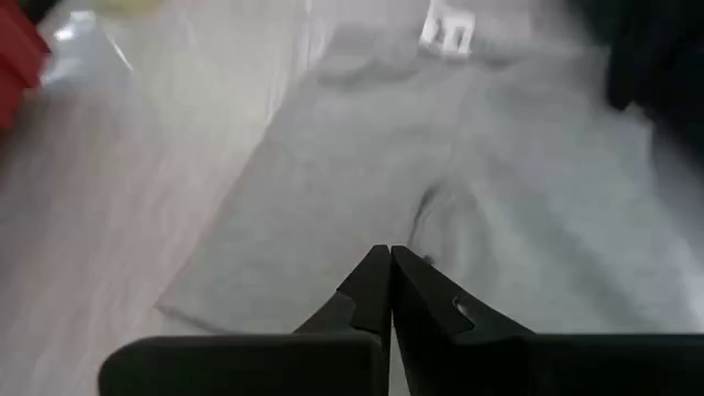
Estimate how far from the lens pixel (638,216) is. Roughly 19.1 centimeters
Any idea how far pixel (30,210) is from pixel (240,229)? Roughly 13.4 centimeters
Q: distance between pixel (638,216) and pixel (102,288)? Roughly 28.8 centimeters
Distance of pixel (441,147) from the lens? Roughly 22.5 centimeters
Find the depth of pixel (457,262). Roughly 18.1 centimeters
